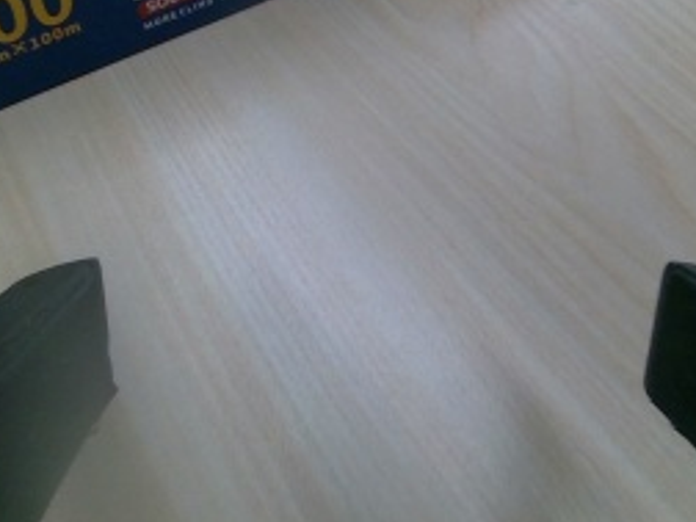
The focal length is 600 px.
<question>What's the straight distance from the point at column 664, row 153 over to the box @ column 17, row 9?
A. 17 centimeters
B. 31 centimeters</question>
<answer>A. 17 centimeters</answer>
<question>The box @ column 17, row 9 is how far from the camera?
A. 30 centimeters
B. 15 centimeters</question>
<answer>B. 15 centimeters</answer>
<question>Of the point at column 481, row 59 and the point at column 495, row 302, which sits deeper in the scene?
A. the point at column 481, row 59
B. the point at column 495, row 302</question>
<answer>A. the point at column 481, row 59</answer>
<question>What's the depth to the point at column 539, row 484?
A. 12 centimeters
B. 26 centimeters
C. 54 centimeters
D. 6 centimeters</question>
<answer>A. 12 centimeters</answer>
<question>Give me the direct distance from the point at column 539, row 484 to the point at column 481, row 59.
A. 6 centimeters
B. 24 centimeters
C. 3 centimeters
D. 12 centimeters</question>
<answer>D. 12 centimeters</answer>
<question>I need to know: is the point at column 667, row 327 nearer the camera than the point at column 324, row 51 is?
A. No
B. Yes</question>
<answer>B. Yes</answer>
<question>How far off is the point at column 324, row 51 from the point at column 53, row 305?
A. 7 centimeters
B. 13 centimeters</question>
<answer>B. 13 centimeters</answer>
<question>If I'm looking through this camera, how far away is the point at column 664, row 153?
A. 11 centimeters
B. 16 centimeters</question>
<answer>B. 16 centimeters</answer>
